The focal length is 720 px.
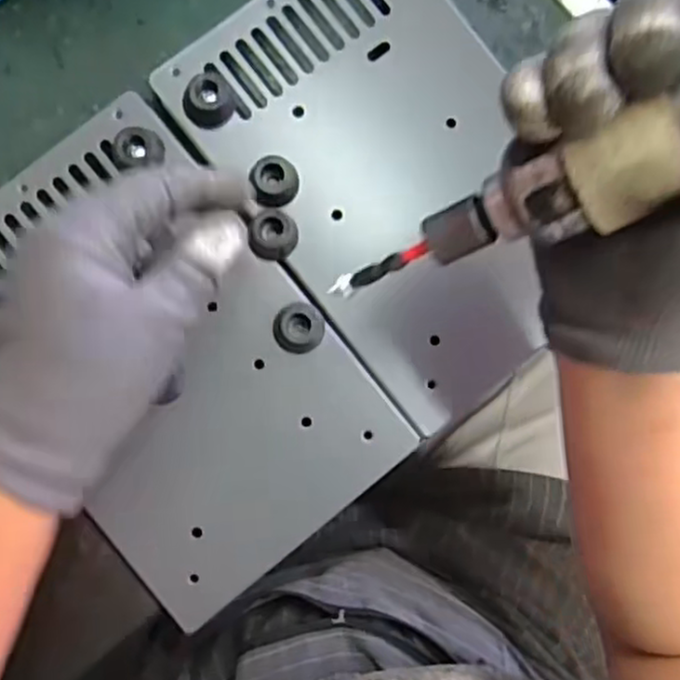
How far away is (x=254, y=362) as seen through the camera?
1.166 ft

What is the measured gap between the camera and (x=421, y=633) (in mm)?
424

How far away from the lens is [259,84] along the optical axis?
37.4 centimetres

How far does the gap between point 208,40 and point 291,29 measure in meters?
0.04

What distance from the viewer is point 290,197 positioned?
362 mm

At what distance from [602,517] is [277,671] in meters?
0.21

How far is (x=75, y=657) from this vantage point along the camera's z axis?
1.133 ft

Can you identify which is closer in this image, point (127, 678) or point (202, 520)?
point (202, 520)

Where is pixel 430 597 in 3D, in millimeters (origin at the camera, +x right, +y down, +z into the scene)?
(58, 166, 453)

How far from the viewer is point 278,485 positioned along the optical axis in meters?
0.35

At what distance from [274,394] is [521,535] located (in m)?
0.24

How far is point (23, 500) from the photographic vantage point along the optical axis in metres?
0.26

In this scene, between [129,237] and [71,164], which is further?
[71,164]

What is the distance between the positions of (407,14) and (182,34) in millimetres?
119

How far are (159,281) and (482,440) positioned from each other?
329mm

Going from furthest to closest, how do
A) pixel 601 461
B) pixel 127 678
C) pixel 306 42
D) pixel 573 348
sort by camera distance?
pixel 127 678 → pixel 306 42 → pixel 601 461 → pixel 573 348

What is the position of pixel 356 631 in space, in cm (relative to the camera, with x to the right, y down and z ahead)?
(1.0, 17.0, 40.7)

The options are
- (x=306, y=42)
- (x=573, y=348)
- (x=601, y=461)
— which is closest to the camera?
(x=573, y=348)

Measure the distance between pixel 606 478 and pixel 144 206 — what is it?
208 mm

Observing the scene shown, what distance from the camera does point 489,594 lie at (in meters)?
0.48

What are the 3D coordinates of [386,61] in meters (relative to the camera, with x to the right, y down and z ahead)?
(0.023, -0.141, 0.376)

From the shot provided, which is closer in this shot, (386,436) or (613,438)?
(613,438)

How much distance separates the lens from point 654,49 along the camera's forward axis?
18.5 cm
